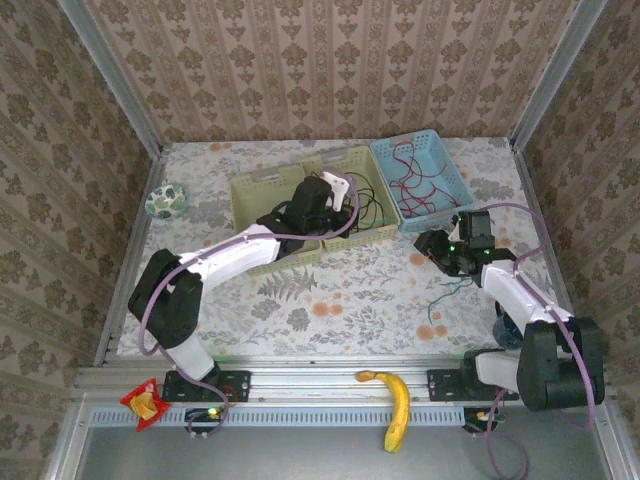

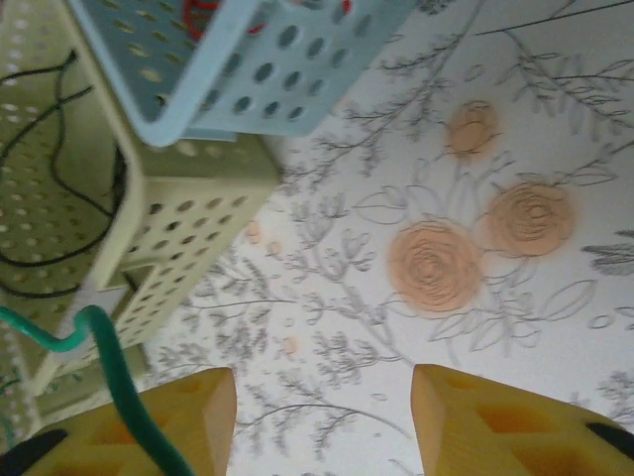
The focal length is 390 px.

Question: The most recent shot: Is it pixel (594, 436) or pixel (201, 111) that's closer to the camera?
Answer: Pixel (594, 436).

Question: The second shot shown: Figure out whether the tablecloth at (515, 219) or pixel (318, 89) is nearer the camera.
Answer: The tablecloth at (515, 219).

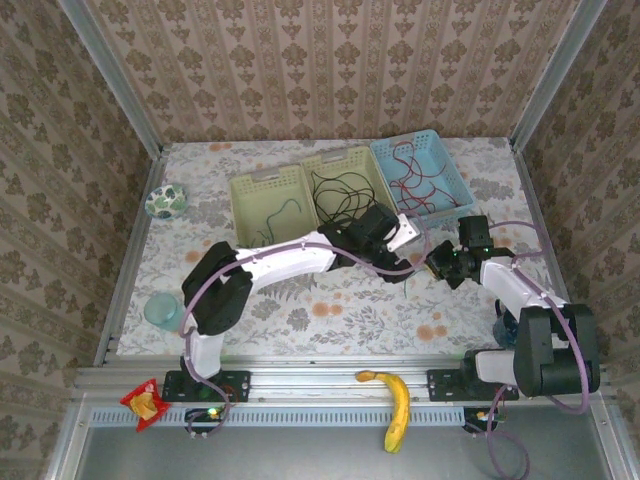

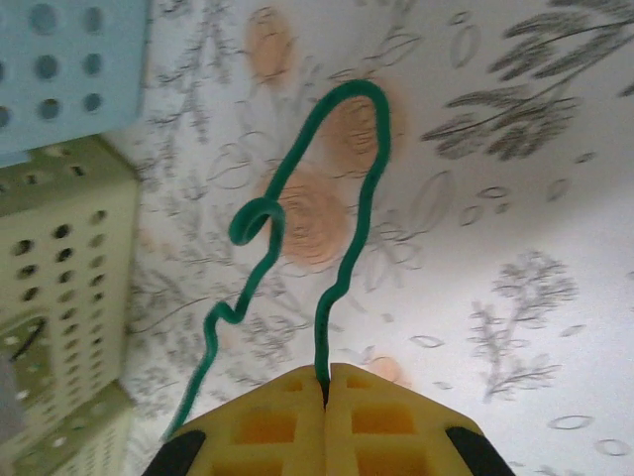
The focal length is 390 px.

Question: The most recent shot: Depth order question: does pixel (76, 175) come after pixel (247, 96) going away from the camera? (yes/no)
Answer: Yes.

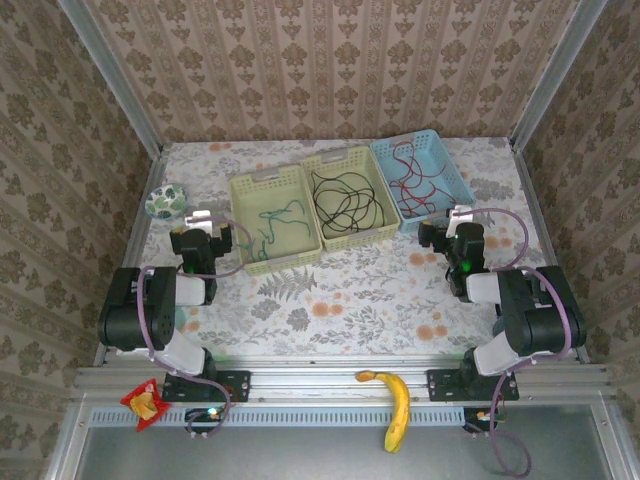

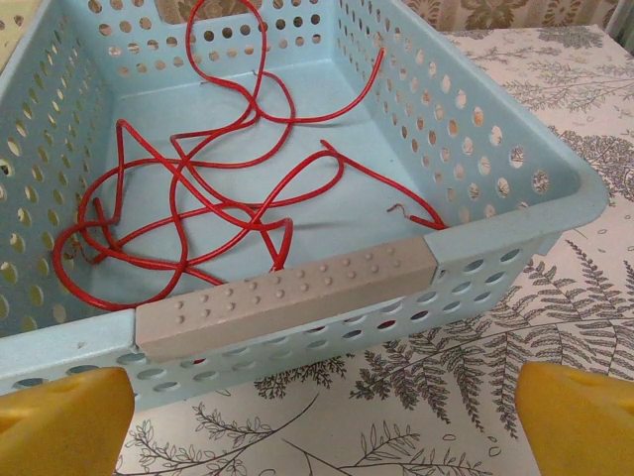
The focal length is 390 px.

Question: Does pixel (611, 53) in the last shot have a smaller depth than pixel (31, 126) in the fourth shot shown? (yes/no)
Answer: No.

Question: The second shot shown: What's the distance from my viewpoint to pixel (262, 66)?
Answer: 13.2 cm.

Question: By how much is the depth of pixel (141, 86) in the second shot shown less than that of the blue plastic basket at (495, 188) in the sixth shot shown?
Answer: 2.8 cm.

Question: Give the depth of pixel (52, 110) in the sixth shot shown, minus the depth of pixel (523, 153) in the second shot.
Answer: 7.6 cm.

